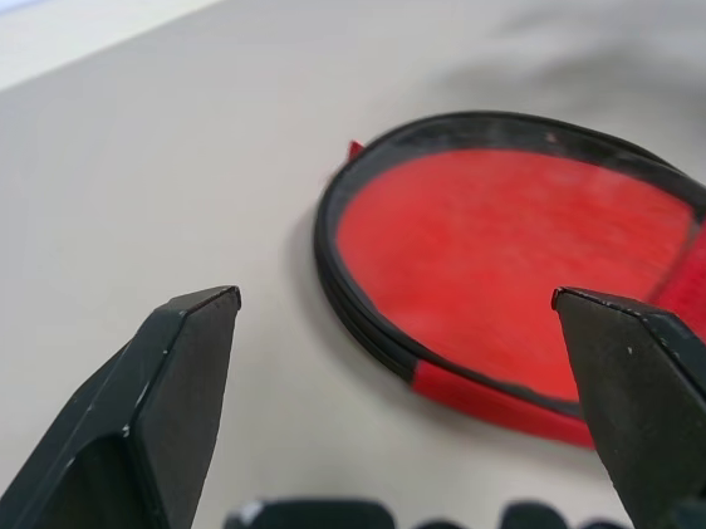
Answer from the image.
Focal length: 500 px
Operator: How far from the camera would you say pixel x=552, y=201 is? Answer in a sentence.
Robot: I'd say 24 centimeters.
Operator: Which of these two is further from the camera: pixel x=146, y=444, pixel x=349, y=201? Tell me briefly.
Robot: Farther: pixel x=349, y=201
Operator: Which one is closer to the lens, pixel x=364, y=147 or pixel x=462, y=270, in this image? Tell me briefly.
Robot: Closer: pixel x=462, y=270
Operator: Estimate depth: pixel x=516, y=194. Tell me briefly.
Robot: Approximately 25 centimeters.
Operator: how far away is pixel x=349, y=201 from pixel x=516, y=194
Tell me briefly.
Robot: 8 centimeters or so.
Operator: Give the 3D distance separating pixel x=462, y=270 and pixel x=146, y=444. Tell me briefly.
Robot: Estimated: 17 centimeters.
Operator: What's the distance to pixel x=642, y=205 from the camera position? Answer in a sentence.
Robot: It's 24 centimeters away.
